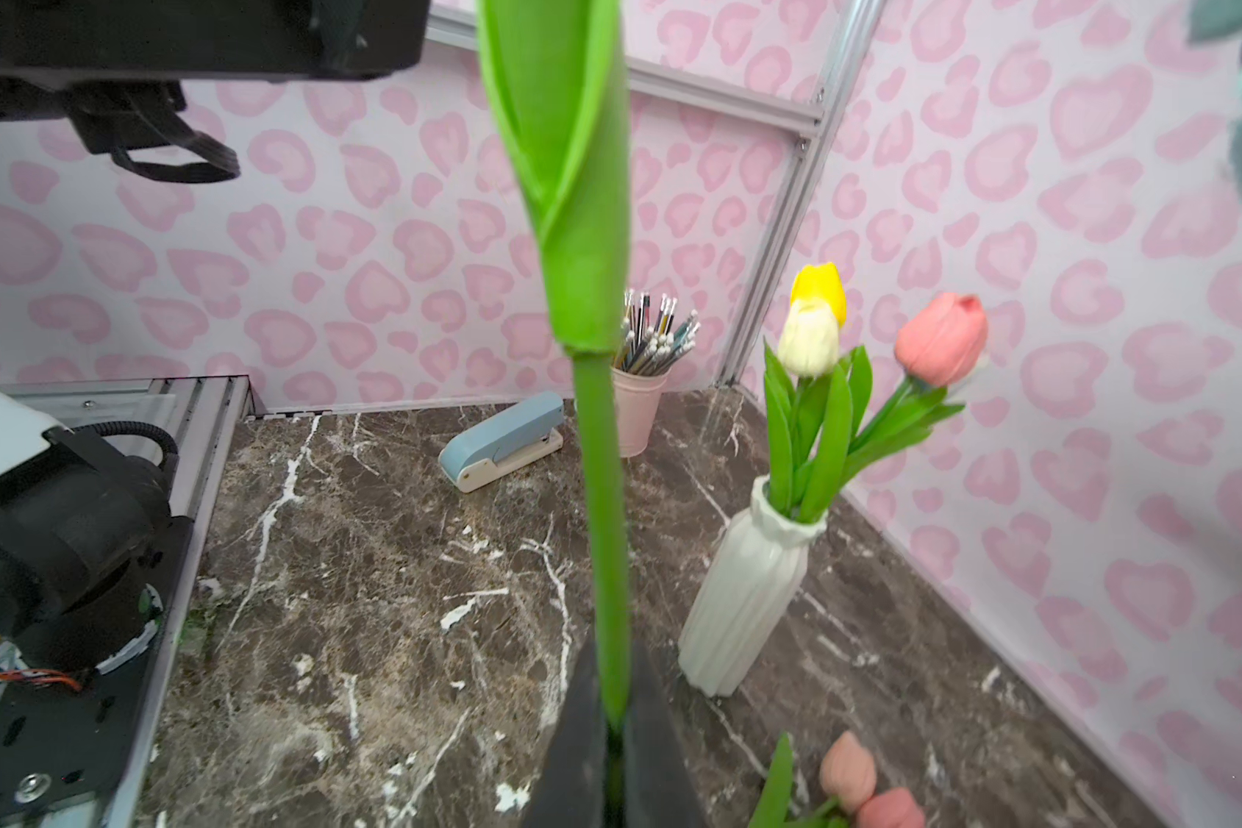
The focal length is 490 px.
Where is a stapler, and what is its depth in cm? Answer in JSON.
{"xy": [518, 434], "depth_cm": 54.6}
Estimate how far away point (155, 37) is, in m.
0.089
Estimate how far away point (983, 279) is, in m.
0.546
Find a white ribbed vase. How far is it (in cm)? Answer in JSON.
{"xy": [758, 565], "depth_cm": 33.4}
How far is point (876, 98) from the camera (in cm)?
64.4
